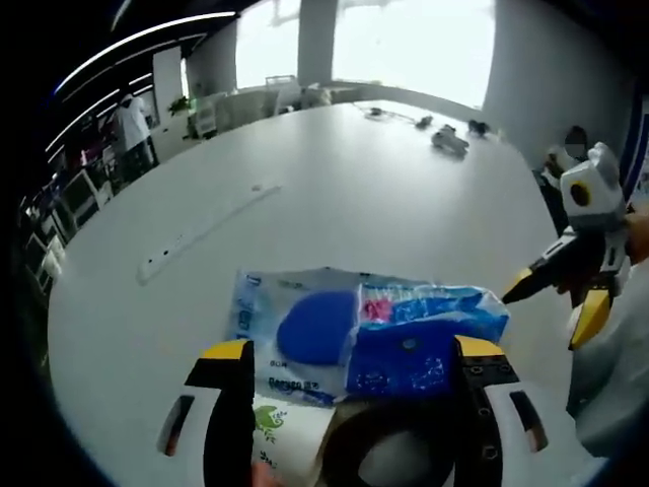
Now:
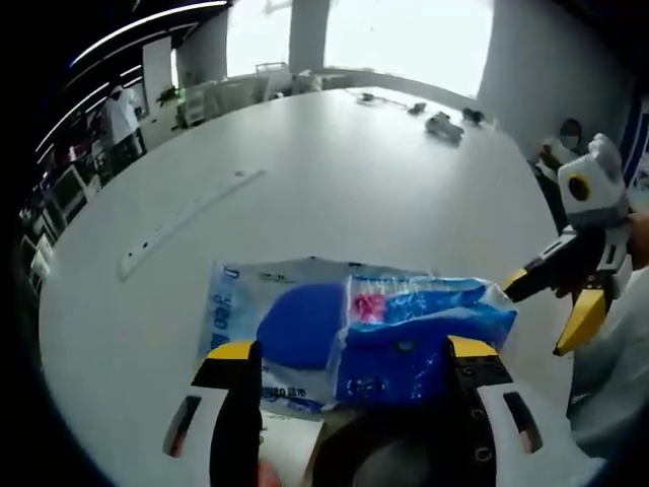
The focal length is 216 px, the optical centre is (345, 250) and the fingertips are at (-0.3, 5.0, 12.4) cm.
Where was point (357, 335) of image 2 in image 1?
[366, 332]
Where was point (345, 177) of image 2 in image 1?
[355, 192]
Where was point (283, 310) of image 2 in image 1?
[300, 314]
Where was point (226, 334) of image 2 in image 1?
[248, 334]
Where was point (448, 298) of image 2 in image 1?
[447, 304]
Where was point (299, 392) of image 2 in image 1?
[313, 385]
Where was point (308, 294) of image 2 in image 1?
[323, 300]
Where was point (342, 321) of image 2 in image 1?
[353, 322]
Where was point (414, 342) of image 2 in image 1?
[417, 341]
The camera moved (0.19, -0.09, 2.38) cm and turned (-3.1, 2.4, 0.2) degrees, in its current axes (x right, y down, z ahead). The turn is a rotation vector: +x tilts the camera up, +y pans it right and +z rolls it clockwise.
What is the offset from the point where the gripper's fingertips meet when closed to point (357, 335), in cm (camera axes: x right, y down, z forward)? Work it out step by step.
Match in image 1: (366, 332)
Lens distortion: small
Without the rotation = (366, 332) rotated by (3.1, -2.4, -0.2) degrees = (357, 319)
Disparity in y = 319 − 335 = -16 px
Pixels from centre = 319 − 250 = 69 px
Depth = (focal length × move down − pixels from centre × move ahead) / disparity = (216 × (-0.09) − 69 × 2.38) / (-16) = (-19.44 − 164.22) / (-16) = -183.66 / (-16) = 11.5 cm
Right of the camera ≈ 0.7 cm
Down from the camera ≈ 4.7 cm
From the fingertips = (right, down, depth) − fingertips = (0.7, 4.7, 11.5) − (-0.3, 5.0, 12.4) = (1.0, -0.3, -0.9) cm
Between the fingers? yes
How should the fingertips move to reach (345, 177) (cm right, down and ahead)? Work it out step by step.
Match in image 1: (355, 192)
Lens distortion: small
Without the rotation = (355, 192) rotated by (3.1, -2.4, -0.2) degrees = (346, 179)
Disparity in y = 179 − 177 = 2 px, too small to triangulate
Estimated depth ≈ 33.0 cm
Right of the camera ≈ 0.0 cm
Down from the camera ≈ -11.7 cm
From the fingertips = (right, down, depth) − fingertips = (0.0, -11.7, 33.0) − (-0.3, 5.0, 12.4) = (0.3, -16.7, 20.6) cm
Between the fingers? no
